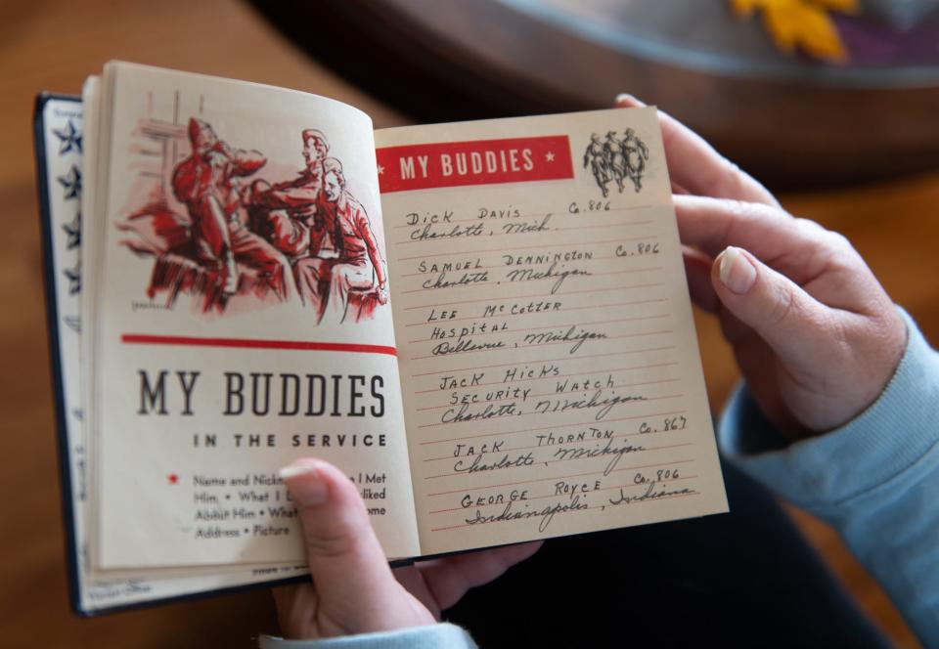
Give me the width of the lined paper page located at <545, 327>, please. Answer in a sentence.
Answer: The breadth of the lined paper page located at <545, 327> is about 104 mm.
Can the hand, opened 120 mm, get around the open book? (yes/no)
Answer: no
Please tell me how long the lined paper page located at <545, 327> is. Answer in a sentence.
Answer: Along its longest axis, the lined paper page located at <545, 327> measures 147 mm.
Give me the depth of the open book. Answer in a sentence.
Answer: The camera's distance to the open book comes out to 382 mm.
